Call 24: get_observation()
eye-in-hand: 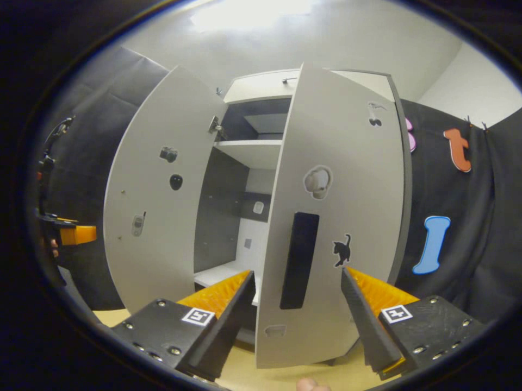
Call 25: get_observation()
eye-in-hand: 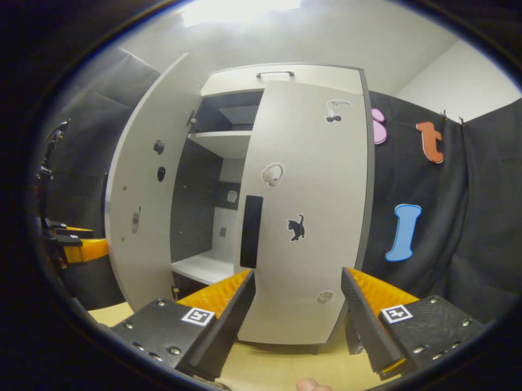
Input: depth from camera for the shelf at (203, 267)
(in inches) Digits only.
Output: 18.6
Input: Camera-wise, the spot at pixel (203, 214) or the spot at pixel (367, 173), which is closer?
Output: spot at pixel (367, 173)
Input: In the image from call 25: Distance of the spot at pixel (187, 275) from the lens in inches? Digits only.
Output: 15.7
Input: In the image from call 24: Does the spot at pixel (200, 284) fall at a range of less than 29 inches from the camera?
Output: Yep.
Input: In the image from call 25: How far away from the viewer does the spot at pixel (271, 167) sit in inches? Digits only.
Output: 13.2
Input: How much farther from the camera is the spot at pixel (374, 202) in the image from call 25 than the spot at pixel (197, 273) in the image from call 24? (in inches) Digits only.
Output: 6.9
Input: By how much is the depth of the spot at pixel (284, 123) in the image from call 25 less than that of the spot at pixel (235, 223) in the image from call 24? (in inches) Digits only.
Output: 12.6
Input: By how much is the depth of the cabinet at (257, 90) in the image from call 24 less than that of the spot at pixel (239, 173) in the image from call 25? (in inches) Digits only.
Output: 9.7
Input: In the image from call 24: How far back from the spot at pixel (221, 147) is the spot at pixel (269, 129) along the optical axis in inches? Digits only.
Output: 6.8
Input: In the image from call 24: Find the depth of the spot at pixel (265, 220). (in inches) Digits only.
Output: 26.0
